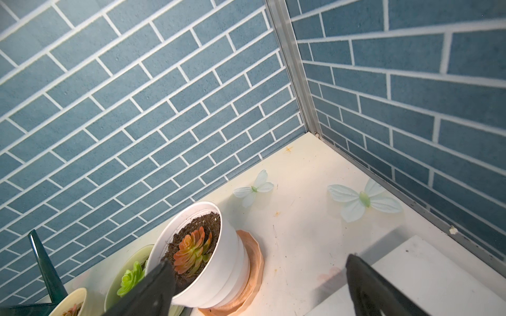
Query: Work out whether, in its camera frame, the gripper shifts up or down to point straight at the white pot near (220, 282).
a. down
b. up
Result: a. down
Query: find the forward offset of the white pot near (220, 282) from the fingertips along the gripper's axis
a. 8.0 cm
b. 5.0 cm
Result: a. 8.0 cm
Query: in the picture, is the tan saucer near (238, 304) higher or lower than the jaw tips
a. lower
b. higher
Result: a. lower
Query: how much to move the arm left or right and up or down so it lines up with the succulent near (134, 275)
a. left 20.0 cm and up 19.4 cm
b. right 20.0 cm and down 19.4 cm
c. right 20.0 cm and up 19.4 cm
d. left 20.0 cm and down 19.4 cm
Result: d. left 20.0 cm and down 19.4 cm
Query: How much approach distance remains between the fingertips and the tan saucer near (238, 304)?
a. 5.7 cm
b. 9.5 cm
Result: b. 9.5 cm
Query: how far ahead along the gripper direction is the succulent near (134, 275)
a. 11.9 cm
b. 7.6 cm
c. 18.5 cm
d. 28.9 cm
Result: a. 11.9 cm
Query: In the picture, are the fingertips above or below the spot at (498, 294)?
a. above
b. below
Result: a. above
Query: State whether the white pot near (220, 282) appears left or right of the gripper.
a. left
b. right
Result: a. left
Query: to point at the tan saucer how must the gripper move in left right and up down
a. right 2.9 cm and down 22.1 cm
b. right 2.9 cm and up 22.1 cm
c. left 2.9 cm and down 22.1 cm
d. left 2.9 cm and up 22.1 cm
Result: c. left 2.9 cm and down 22.1 cm
